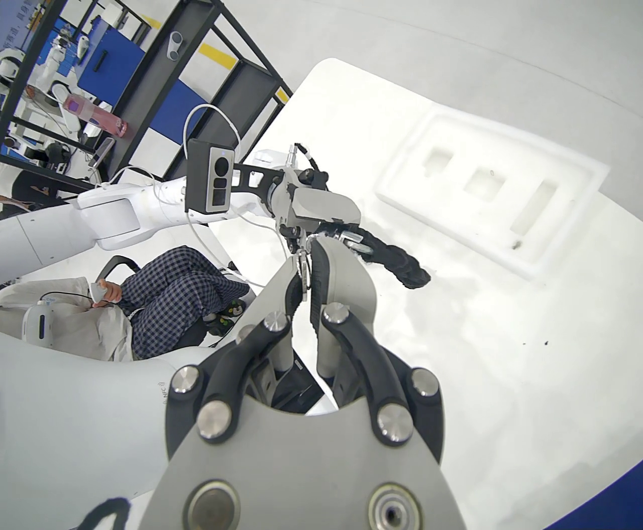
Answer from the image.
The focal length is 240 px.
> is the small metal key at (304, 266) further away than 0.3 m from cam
Nope.
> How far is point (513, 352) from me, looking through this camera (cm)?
36.5 cm.
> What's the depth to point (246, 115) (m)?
1.052 m.
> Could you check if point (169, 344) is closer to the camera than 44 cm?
Nope.
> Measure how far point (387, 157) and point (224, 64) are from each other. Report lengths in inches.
76.1 in.
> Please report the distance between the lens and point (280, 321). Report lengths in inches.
3.4 in.
